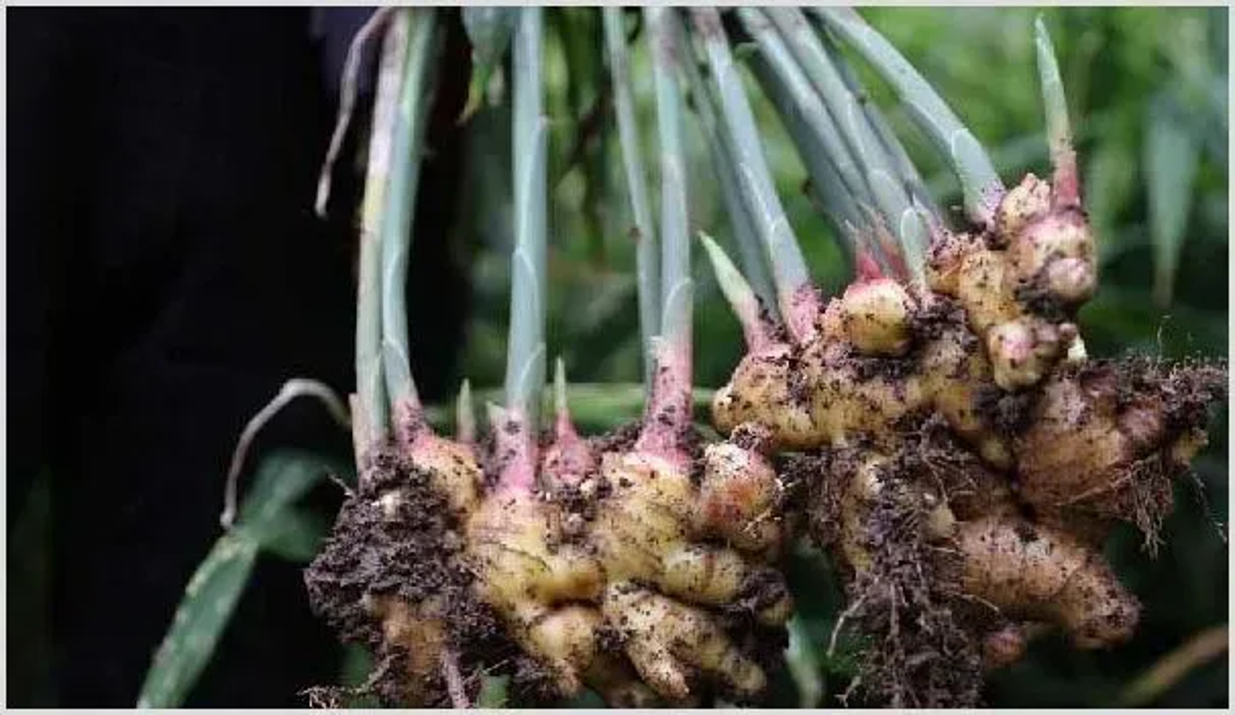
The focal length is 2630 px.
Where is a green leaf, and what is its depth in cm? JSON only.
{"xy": [1168, 190], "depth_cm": 131.9}
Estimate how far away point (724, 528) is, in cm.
82.3
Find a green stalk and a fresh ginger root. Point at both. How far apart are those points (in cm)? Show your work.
Green stalk: pixel (373, 243), depth ≈ 90.3 cm
Fresh ginger root: pixel (630, 561), depth ≈ 83.2 cm
Offset in the image plane ≈ 13.6 cm
Depth offset = 90.3 - 83.2 = 7.1 cm
Straight-line distance = √(offset in the image plane² + depth offset²) = √(13.6² + 7.1²) = 15.3 cm
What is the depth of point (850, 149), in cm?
88.9
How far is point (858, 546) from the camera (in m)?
0.815
